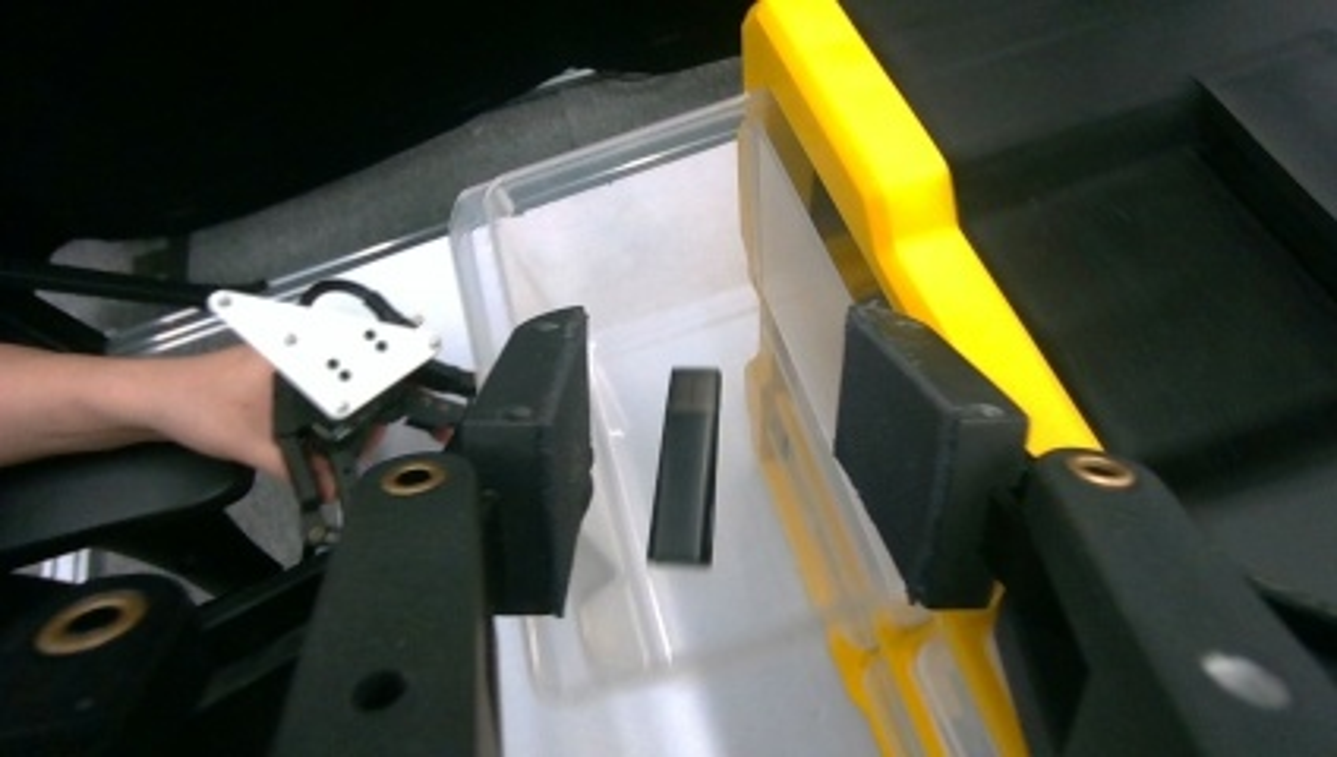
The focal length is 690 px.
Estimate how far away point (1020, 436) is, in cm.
7.9
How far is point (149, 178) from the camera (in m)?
1.22
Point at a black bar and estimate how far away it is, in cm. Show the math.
Pixel: (685, 465)
Edges: (679, 561), (694, 366)
Span in the image = √((694 − 679)² + (561 − 366)²) = 196 px
Physical span ≈ 5.9 cm
Distance = focal length × physical span ÷ span in the image = 690 × 5.9 ÷ 196 = 20.8 cm
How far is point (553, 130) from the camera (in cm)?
135.5
